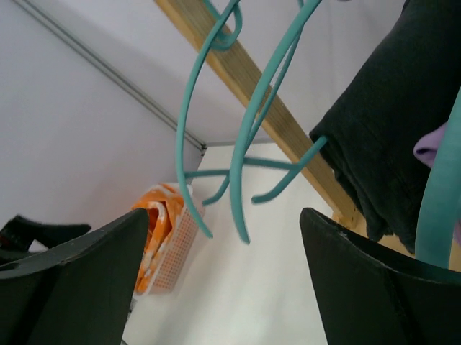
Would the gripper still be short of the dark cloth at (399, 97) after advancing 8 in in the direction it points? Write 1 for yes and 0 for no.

0

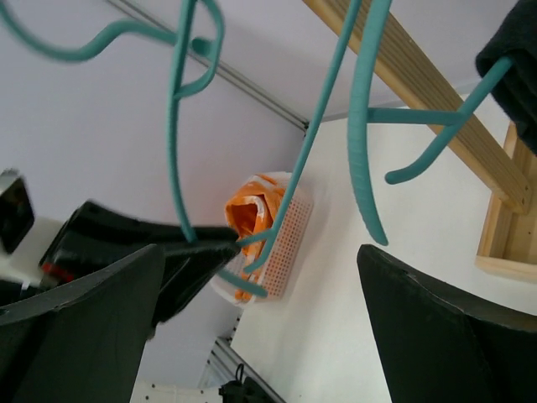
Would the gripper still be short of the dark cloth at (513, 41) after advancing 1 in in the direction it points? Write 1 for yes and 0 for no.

1

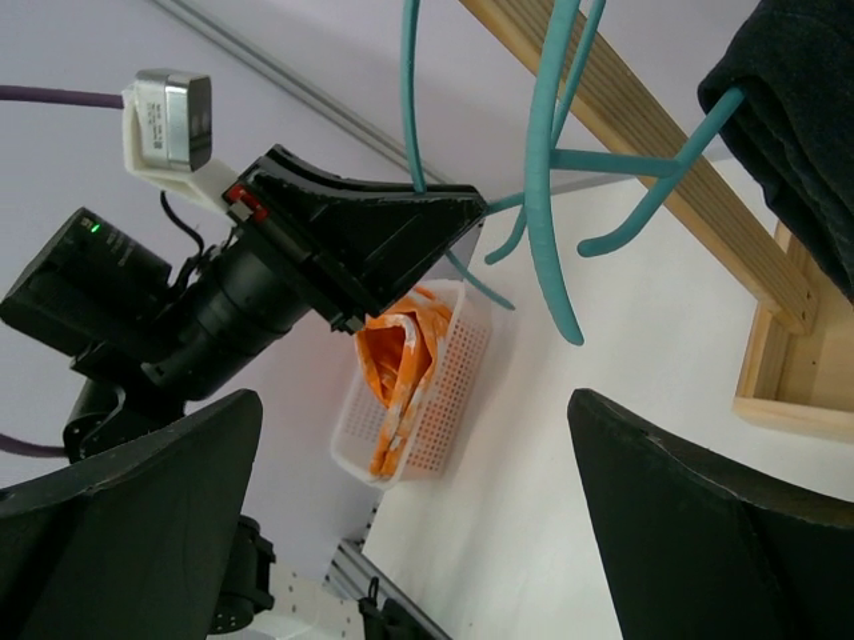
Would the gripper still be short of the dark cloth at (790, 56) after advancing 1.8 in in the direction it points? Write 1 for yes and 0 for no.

1

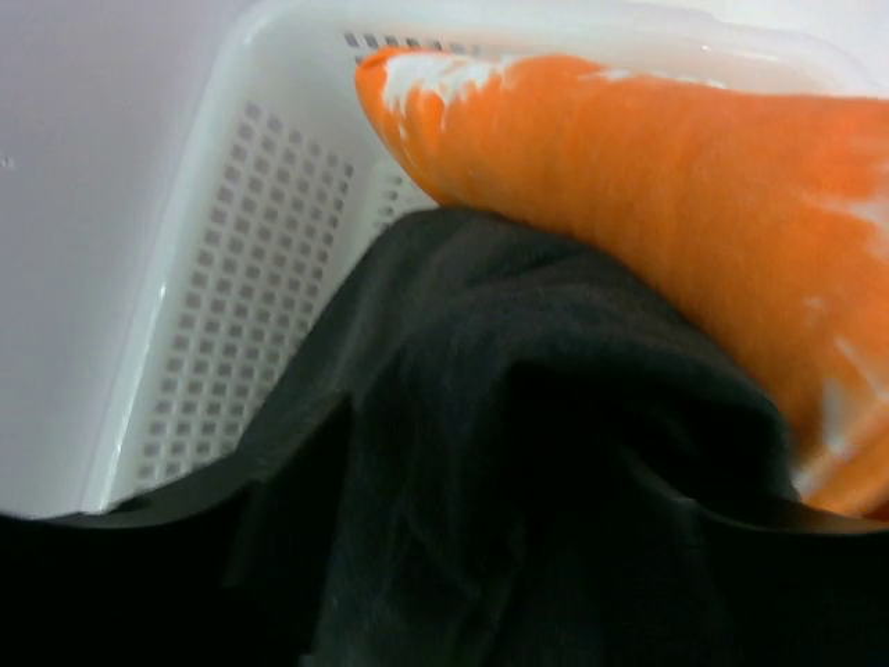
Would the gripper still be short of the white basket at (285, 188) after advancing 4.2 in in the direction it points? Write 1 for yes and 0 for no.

1

